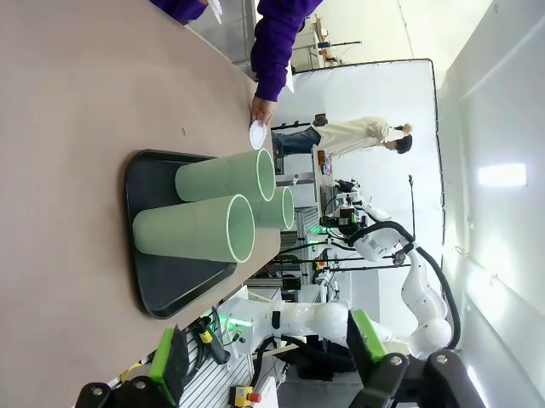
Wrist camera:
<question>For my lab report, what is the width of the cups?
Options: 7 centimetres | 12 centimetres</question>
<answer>7 centimetres</answer>
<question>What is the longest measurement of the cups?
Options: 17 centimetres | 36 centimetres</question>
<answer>17 centimetres</answer>
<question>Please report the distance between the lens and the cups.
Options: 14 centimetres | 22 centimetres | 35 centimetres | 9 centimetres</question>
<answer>35 centimetres</answer>
